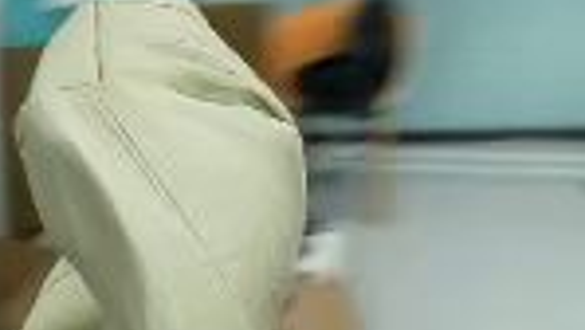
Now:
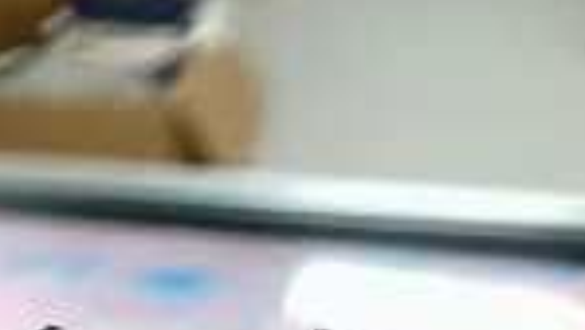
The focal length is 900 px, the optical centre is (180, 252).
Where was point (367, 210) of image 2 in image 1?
out of view
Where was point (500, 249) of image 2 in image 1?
out of view
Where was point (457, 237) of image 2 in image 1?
out of view
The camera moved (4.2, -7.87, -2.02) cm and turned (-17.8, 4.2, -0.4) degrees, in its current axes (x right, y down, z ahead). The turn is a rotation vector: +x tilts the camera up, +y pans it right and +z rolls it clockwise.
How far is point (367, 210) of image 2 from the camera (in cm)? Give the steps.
Match in image 1: out of view, so can't triangulate
Depth by eye ≈ 90.5 cm
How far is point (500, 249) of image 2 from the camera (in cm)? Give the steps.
Match in image 1: out of view, so can't triangulate
Depth by eye ≈ 89.3 cm
